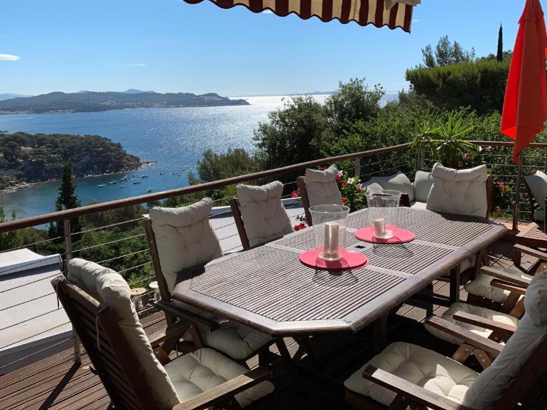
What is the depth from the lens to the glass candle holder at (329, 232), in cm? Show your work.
Edge pixels: (329, 204), (329, 260)
Physical size parallel to the image plane ≈ 33.1 cm
Apparent size = 260 − 204 = 56 px
Focal length ≈ 460 px
Depth = focal length × physical size ÷ apparent size = 460 × 33.1 ÷ 56 = 271.9 cm
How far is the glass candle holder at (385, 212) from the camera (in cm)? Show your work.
Edge pixels: (383, 191), (383, 240)
Physical size parallel to the image plane ≈ 35.9 cm
Apparent size = 240 − 191 = 49 px
Depth = focal length × physical size ÷ apparent size = 460 × 35.9 ÷ 49 = 337.0 cm
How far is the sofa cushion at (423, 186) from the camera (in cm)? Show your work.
Edge pixels: (425, 171), (418, 202)
Physical size parallel to the image plane ≈ 38.5 cm
Apparent size = √((425 − 418)² + (202 − 171)²) = 32 px
Depth = focal length × physical size ÷ apparent size = 460 × 38.5 ÷ 32 = 553.4 cm
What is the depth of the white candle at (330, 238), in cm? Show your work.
Edge pixels: (332, 221), (331, 259)
Physical size parallel to the image plane ≈ 22.4 cm
Apparent size = √((332 − 331)² + (259 − 221)²) = 38 px
Depth = focal length × physical size ÷ apparent size = 460 × 22.4 ÷ 38 = 271.2 cm
